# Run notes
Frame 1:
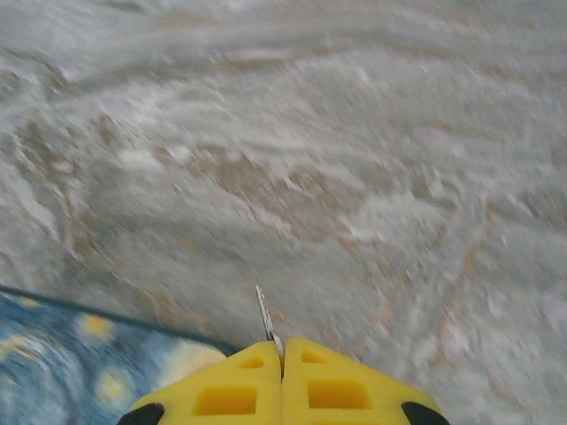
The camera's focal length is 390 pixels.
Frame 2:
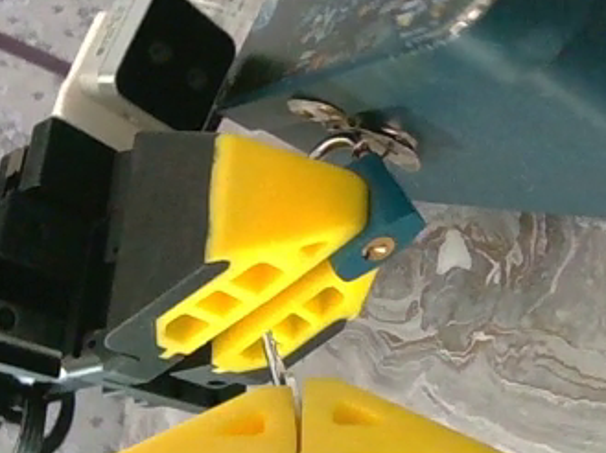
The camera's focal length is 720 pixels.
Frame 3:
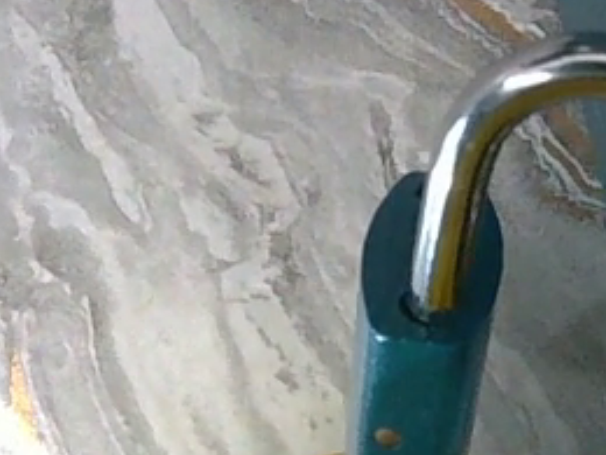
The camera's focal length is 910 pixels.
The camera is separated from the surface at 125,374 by 119 mm.
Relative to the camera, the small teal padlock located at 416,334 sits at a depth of 70 mm.
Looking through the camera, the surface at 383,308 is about 71 mm away.
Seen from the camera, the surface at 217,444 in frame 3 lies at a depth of 116 mm.
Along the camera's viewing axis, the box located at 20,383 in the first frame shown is 148 mm out.
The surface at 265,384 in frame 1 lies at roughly 70 mm from the camera.
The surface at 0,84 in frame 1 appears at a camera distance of 327 mm.
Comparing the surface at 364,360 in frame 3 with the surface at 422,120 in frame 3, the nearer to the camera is the surface at 364,360 in frame 3.
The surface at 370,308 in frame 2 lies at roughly 337 mm from the camera.
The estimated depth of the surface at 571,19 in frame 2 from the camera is 106 mm.
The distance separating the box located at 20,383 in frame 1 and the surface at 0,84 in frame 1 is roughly 290 mm.
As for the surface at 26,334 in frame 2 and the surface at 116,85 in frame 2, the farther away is the surface at 116,85 in frame 2.
